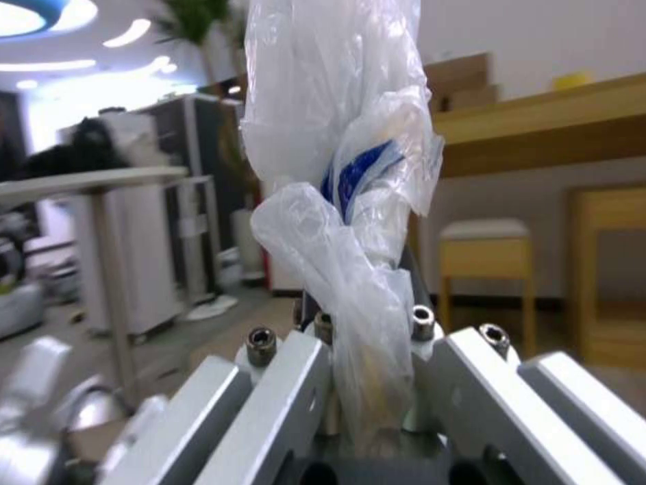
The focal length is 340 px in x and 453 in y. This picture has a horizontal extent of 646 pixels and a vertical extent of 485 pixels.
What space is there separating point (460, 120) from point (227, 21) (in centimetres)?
192.0

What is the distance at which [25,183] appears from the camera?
1119 millimetres

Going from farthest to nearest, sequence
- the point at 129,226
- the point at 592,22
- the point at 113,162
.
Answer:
the point at 129,226 > the point at 592,22 > the point at 113,162

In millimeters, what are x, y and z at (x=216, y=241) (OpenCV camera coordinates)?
(-826, -7, 2570)

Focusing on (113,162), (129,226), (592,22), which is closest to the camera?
(113,162)

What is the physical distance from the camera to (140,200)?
6.426 ft

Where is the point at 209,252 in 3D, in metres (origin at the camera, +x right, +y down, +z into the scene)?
(-0.873, 0.057, 2.552)

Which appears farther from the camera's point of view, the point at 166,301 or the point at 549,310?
the point at 166,301

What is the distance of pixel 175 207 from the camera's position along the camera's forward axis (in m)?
2.39

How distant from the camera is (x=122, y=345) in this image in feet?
4.96

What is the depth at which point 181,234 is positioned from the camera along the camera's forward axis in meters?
2.42

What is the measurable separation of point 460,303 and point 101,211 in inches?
71.90

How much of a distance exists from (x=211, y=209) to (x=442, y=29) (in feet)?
5.91

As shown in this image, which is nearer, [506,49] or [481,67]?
[481,67]

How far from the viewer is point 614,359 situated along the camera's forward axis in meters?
1.20

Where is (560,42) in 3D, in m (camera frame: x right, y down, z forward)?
(1.113, -0.702, 1.545)

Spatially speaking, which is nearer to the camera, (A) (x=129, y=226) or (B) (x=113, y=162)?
(B) (x=113, y=162)

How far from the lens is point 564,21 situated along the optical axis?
1530 millimetres

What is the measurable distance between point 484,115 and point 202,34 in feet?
7.34

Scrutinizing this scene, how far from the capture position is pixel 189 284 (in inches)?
95.89

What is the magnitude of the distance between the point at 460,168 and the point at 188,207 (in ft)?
6.07

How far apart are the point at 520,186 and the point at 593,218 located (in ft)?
1.53

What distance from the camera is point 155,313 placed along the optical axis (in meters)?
2.08
